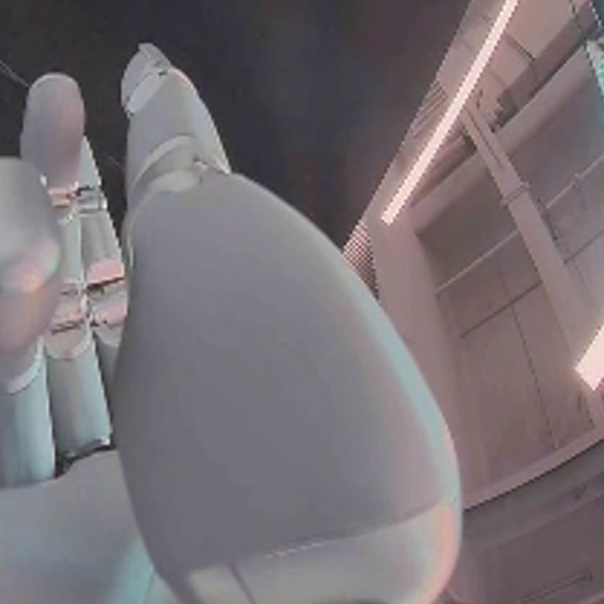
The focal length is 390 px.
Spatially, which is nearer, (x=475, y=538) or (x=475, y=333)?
(x=475, y=538)

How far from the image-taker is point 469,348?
2.504 m

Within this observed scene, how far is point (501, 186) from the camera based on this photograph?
224.1 centimetres

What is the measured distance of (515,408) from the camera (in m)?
2.112

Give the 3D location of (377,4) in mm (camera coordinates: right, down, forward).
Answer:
(246, -640, 965)

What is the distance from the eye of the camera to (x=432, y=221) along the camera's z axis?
2.908 meters

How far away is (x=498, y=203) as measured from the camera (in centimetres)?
259.1

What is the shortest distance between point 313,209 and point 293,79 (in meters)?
0.350

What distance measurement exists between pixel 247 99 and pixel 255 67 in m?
0.074

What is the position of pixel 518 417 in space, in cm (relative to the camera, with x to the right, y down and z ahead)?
(121.6, 53.5, 207.7)

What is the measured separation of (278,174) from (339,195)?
0.226m

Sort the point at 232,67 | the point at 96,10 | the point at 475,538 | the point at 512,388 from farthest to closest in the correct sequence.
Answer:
the point at 512,388
the point at 475,538
the point at 232,67
the point at 96,10

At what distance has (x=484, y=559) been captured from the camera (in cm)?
170.5

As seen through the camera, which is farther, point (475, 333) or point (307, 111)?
point (475, 333)

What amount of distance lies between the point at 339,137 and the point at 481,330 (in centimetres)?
179.2

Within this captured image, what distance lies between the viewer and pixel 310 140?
1123mm

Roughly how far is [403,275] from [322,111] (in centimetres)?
132.5

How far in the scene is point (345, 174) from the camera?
1.233 meters

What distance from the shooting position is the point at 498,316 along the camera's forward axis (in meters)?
2.442

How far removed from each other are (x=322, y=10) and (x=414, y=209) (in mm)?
2180

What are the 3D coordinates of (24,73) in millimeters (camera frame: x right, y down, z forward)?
(-615, -408, 656)

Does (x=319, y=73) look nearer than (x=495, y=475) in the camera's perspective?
Yes

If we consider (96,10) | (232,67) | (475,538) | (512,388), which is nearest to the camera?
(96,10)
